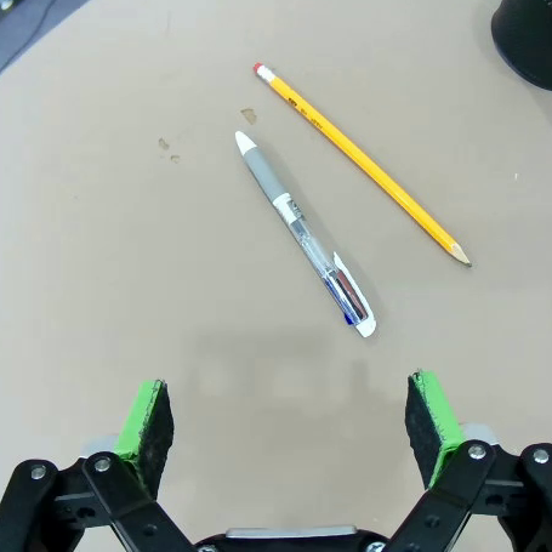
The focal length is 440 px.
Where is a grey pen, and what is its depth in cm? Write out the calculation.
Pixel: (345, 291)
Opposite edges: (243, 134), (371, 332)
Span in the image = √((371 - 243)² + (332 - 134)²) = 236 px
Actual span ≈ 14.0 cm
Distance from the camera = focal length · actual span / span in the image = 440 · 14.0 / 236 = 26.1 cm
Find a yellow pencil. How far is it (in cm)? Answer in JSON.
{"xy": [313, 115], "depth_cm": 25.4}
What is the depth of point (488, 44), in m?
0.248
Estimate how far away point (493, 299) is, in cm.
22.9
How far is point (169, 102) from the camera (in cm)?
27.5
